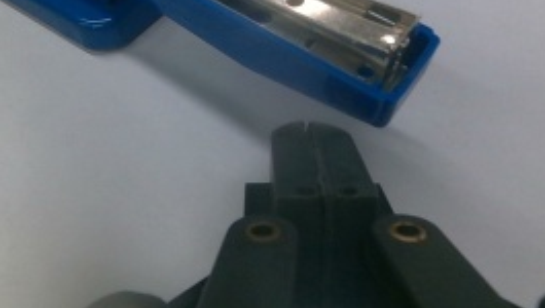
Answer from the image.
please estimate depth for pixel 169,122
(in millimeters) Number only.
126
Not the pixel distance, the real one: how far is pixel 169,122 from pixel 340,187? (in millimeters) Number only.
66
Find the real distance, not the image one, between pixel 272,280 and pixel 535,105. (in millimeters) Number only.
114
